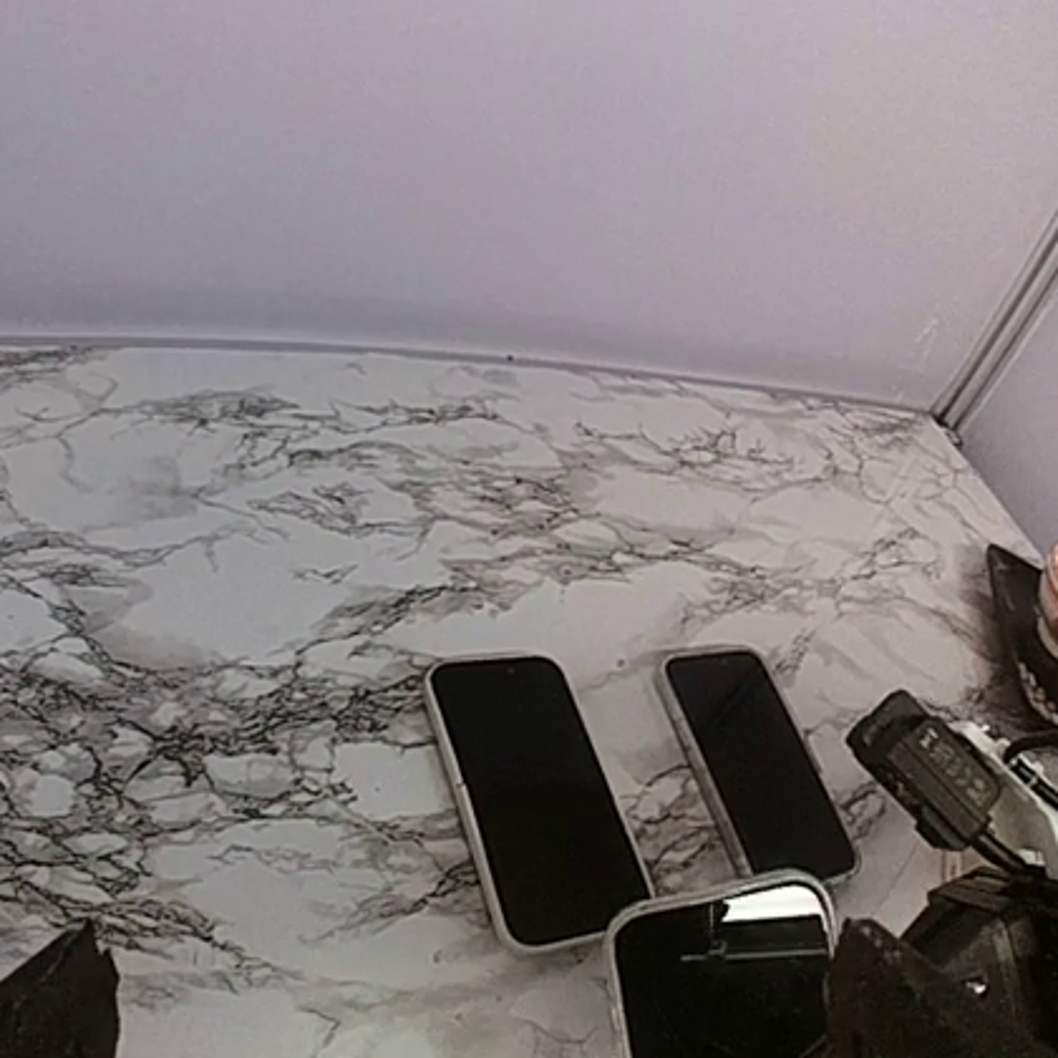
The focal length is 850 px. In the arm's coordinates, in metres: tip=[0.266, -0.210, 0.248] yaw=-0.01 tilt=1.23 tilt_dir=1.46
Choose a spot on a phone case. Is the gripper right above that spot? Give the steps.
Phone case: pixel (432, 706)
Going straight down, the gripper lands: below the image
Offset right in the image ≈ 0.045 m
Offset up in the image ≈ 0.202 m
Image right, in the arm's axes = (cos(yaw), sin(yaw)) = (cos(-0.01), sin(-0.01)) = (1.000, -0.010)
Image up, in the arm's axes = (-sin(yaw), cos(yaw)) = (0.010, 1.000)
Move = offset right × image right + offset up × image up = 0.045 × (1.000, -0.010) + 0.202 × (0.010, 1.000) = (0.047, 0.202) m
Target = tip + move = (0.266, -0.210) + (0.047, 0.202) = (0.313, -0.008) m
Distance to move = √(0.047² + 0.202²) = 0.207 m
Lined up (within 0.02 m)? 0.207 ≥ 0.02, so no
